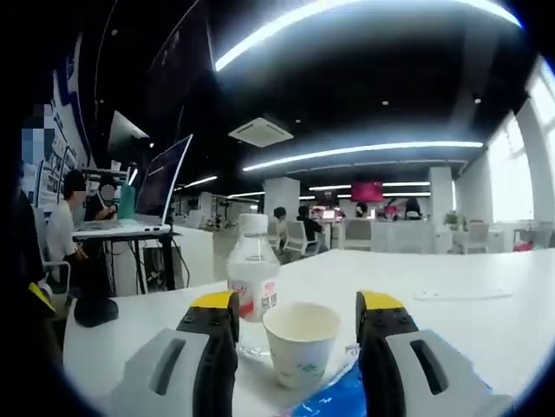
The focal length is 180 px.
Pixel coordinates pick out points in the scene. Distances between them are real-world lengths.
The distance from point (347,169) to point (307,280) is 4.97 meters.
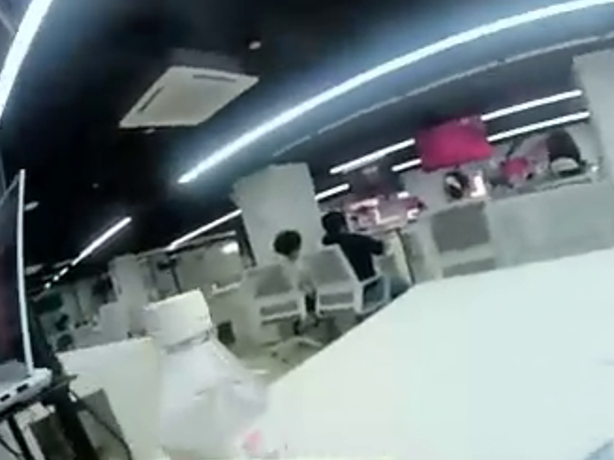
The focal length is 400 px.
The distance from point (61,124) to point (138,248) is 2.40 meters.
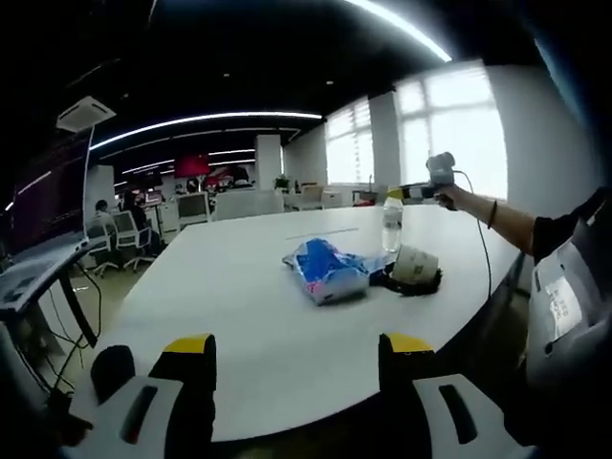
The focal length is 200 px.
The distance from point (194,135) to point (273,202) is 4.78 meters.
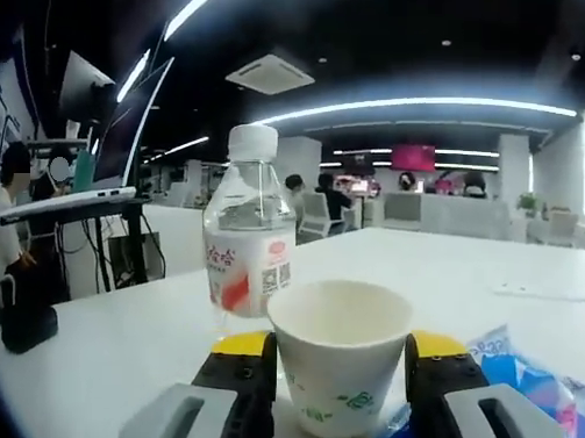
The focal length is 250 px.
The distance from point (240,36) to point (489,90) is 3.58 meters.
